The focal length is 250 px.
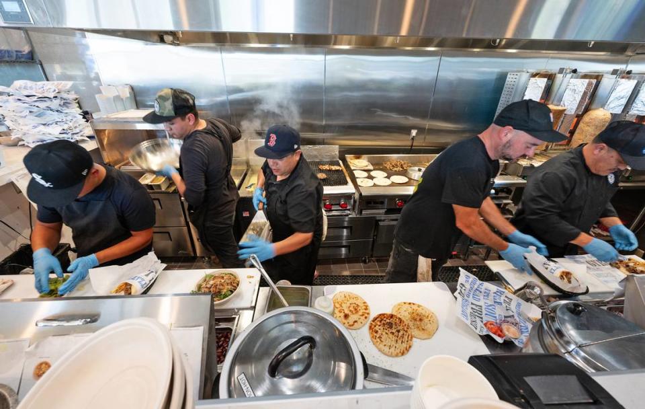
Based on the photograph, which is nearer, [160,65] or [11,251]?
[11,251]

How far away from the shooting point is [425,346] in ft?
4.12

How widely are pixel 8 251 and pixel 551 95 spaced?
7.05 meters

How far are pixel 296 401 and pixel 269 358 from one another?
0.30 m

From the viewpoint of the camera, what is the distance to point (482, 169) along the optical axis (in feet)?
5.73

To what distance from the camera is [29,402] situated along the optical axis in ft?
1.42

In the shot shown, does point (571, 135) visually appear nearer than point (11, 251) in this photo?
No

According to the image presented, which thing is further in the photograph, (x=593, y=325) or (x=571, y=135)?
(x=571, y=135)

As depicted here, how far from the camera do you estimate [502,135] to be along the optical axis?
171 cm

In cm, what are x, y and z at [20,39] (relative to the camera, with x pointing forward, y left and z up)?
(318, 387, 212)

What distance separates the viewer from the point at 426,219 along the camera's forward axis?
85.5 inches

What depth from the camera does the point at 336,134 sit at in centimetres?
414

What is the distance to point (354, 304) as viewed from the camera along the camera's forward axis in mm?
1449

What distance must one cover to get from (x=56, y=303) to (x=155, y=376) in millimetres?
813

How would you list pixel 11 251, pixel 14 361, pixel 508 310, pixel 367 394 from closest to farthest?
pixel 367 394, pixel 14 361, pixel 508 310, pixel 11 251

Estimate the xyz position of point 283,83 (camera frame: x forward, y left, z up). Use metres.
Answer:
(3.74, 0.59, 1.83)

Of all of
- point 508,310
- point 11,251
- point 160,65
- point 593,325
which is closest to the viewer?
point 593,325

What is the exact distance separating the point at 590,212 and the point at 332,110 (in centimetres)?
323

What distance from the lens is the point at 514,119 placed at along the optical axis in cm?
167

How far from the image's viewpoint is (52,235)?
1.93m

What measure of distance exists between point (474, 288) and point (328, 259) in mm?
2593

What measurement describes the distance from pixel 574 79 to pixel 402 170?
251 centimetres

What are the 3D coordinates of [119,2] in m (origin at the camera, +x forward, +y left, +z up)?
(0.94, 0.77, 0.77)
